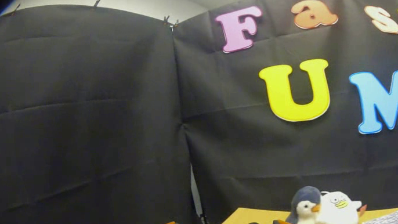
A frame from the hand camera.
[request] Find the distance between the black cloth wall @ (80,119) and the camera. (in cm) Roughly is fine. Format: JSON
[reply] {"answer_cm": 70}
[request] How big is the depth gap between the surface at (146,209) and the surface at (348,168), in cm? Roughly is fine. Format: JSON
[reply] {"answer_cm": 17}
[request] Is the surface at (267,111) more in the foreground than the surface at (234,26)? Format: JSON
[reply] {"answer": true}
[request] Quick one: depth of the surface at (116,66), in cm? Roughly is fine. Format: JSON
[reply] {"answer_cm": 87}
